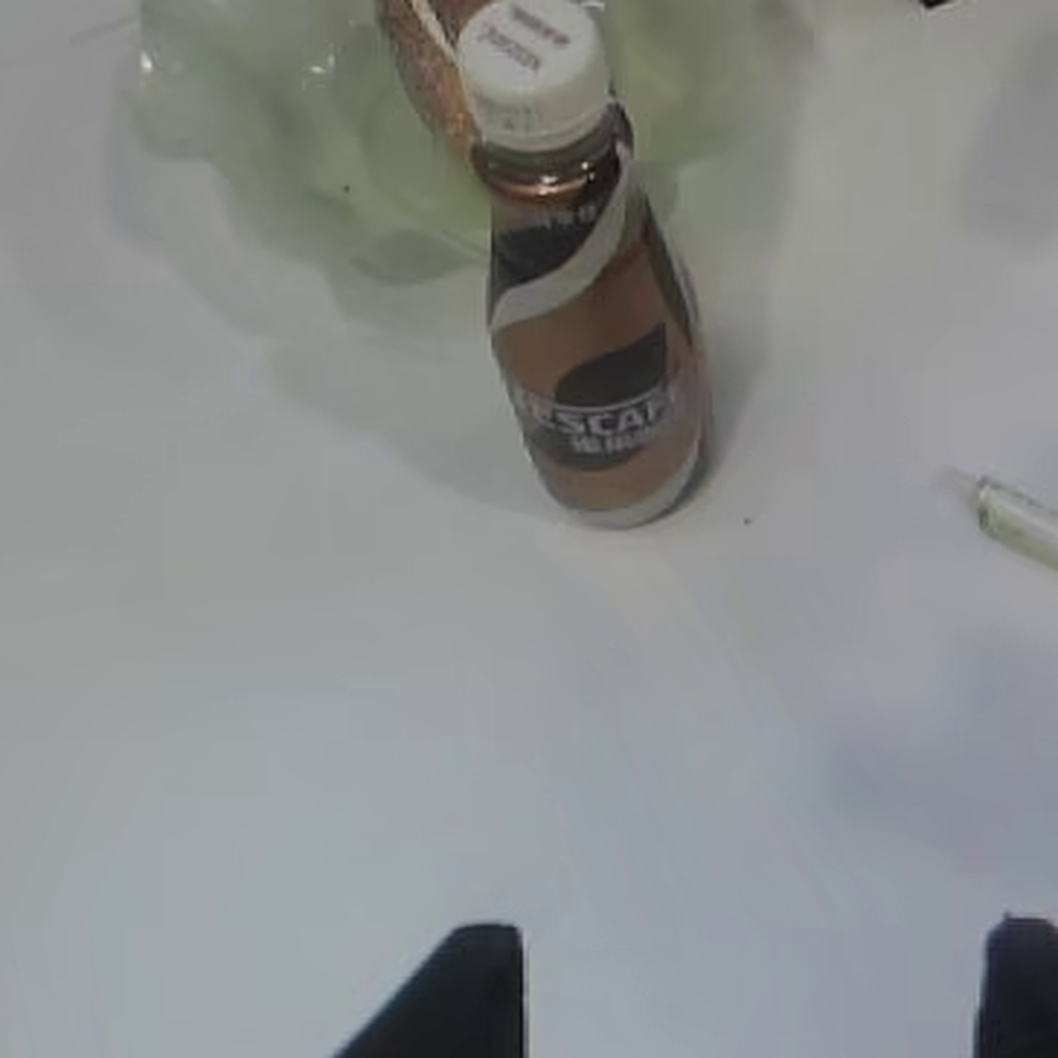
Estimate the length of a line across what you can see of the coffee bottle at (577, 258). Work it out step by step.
Real size ≈ 4.5 cm
Opposite edges: (490, 288), (661, 230)
Size in pixels = √((661 − 490)² + (288 − 230)²) = 181 px
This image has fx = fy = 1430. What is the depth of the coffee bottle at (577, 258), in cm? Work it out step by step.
Depth = focal length × real size ÷ size in pixels = 1430 × 4.5 ÷ 181 = 35.6 cm
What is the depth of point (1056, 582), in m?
0.43
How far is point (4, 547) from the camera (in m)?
0.46
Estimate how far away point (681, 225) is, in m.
0.50
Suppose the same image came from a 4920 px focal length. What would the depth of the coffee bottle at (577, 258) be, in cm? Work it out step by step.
Depth = focal length × real size ÷ size in pixels = 4920 × 4.5 ÷ 181 = 122.3 cm
